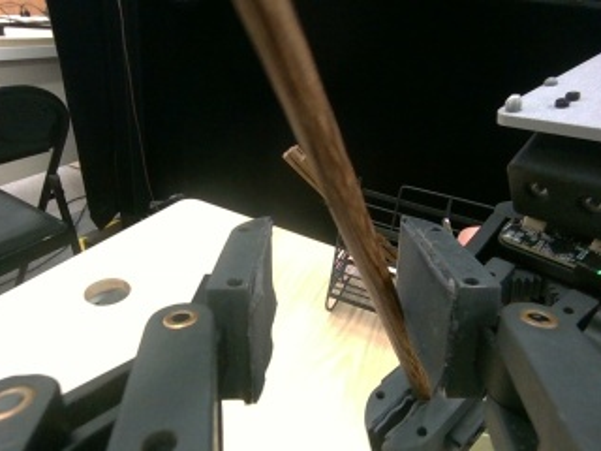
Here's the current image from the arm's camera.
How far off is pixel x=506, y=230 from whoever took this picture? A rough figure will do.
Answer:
Depth: 17 centimetres.
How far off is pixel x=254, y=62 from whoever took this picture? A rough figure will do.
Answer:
118 centimetres or so.
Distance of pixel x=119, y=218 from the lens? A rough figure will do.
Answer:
Somewhere near 164 centimetres.
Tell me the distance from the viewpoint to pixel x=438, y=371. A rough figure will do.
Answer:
Maybe 8 centimetres.
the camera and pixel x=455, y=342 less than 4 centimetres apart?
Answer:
no
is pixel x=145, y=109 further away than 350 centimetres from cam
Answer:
no
